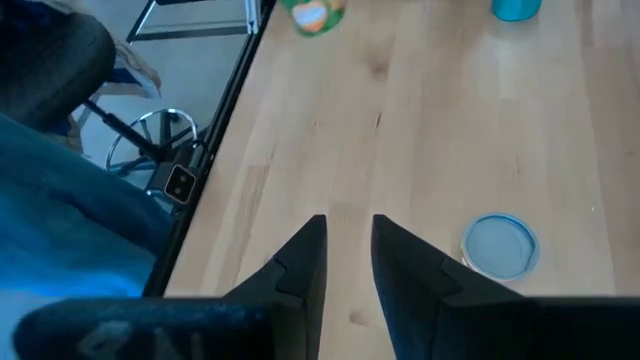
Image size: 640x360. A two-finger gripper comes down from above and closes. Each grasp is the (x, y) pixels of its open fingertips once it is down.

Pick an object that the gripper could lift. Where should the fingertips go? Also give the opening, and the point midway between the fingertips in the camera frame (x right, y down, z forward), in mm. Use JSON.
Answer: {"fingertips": [[460, 220], [538, 279]], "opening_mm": 86, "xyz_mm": [182, 71, 320]}

